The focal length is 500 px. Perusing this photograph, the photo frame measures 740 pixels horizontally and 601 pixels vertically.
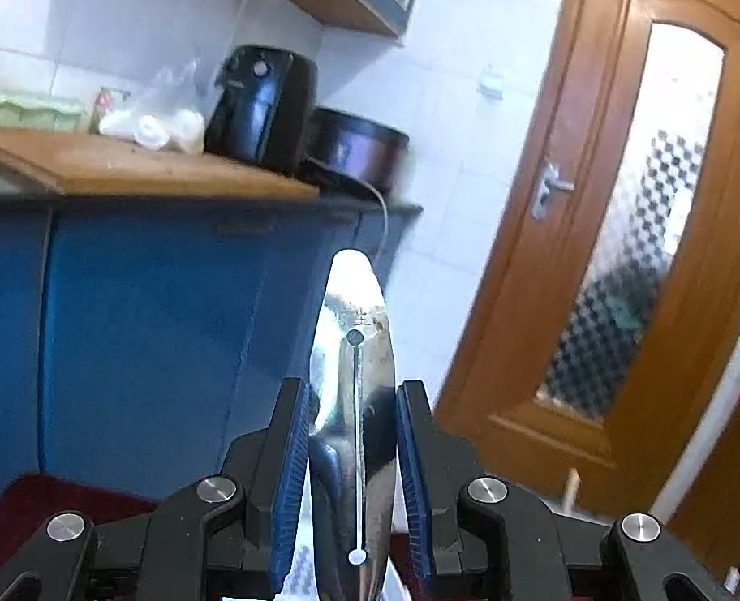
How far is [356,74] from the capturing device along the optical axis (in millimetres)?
1600

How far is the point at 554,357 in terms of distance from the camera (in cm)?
152.6

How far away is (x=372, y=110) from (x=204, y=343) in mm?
1089

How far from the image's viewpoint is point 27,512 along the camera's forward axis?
332mm

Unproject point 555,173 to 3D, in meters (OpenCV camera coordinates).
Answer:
(0.568, -0.378, 1.423)

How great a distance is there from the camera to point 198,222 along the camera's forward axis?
0.700 metres

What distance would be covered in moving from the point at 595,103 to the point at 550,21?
0.306 metres

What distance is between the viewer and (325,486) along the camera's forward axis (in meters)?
0.112

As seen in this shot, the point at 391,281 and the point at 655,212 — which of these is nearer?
the point at 655,212

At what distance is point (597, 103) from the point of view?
1.338m

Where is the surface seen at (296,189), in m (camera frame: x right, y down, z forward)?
(-0.135, -0.204, 0.902)

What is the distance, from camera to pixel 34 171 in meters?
0.440

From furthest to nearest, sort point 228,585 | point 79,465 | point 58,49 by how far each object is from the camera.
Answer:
point 58,49
point 79,465
point 228,585

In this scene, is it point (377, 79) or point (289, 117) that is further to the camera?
point (377, 79)

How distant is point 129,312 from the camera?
63.7 centimetres

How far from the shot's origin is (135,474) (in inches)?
30.37

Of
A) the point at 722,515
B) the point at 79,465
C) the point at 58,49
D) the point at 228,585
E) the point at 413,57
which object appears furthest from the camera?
the point at 413,57

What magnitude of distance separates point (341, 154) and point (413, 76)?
1.420ft

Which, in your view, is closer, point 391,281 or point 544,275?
point 544,275

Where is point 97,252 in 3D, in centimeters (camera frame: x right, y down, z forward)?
(-33.1, -5.4, 54.5)

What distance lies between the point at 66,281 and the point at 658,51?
1635mm

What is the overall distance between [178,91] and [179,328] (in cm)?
49.3

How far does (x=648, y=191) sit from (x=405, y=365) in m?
0.982
